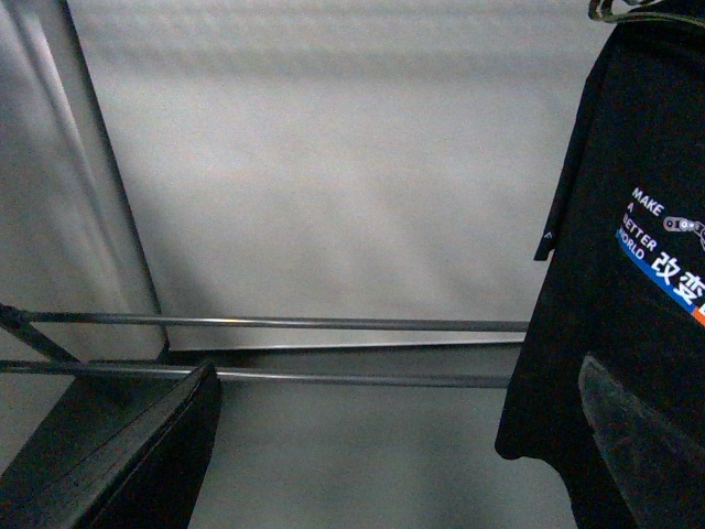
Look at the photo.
Q1. Tell me how far into the scene the surface at (576, 194) sits, measured from the camera. Use mm. Tell me briefly.
A1. Measured from the camera, the surface at (576, 194) is 594mm away.

Q2. what depth is the surface at (175, 479) at
Use mm. Tell me briefly.
A2. The camera sees the surface at (175, 479) at a depth of 78mm.

Q3. Find the depth of the surface at (576, 262). Use mm. Tell me briefly.
A3. In camera coordinates, the surface at (576, 262) has a depth of 614mm.

Q4. Tell me if the surface at (158, 509) is nearer to the camera than 53mm. (Y/N)
A4. N

